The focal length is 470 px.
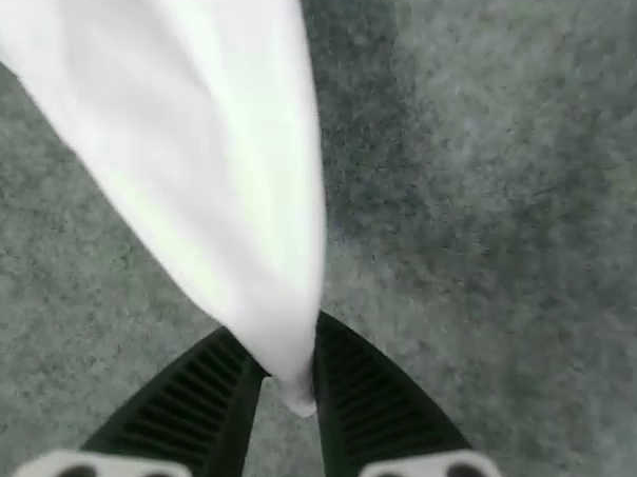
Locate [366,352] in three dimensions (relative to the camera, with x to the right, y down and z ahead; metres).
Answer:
(0.011, 0.026, 0.110)

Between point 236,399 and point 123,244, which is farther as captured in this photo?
point 123,244

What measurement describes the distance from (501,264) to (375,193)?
0.061m

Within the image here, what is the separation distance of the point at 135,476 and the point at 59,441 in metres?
0.167

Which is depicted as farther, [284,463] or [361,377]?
[284,463]

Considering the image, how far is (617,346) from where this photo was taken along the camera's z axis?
0.685ft

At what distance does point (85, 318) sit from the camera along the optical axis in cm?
19.0

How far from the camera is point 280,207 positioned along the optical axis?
12.9 centimetres

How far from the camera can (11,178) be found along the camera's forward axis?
0.171 meters

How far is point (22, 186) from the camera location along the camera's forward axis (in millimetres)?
172

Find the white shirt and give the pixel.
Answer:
(217, 176)

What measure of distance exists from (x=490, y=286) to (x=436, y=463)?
13.4cm

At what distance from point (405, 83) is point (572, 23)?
0.062m

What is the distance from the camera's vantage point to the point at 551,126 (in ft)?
0.583

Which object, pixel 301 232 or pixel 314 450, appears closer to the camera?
pixel 301 232

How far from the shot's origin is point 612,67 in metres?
0.173

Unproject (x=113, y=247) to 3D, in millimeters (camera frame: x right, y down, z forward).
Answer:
(-78, 4, 181)

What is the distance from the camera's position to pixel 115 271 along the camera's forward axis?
184 millimetres
